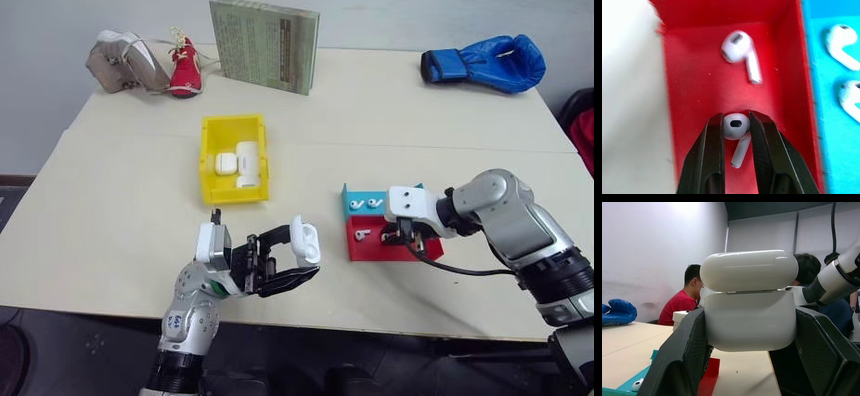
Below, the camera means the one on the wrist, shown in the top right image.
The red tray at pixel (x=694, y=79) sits 107 millimeters from the camera.
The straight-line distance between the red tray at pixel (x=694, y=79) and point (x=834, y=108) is 94 millimeters.
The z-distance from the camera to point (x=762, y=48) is 111 millimeters.
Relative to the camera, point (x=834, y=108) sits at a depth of 113 millimeters.
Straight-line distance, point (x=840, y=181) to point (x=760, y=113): 75 millimeters.
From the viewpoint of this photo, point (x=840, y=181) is 112 millimeters away.
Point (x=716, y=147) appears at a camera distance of 66 millimeters.
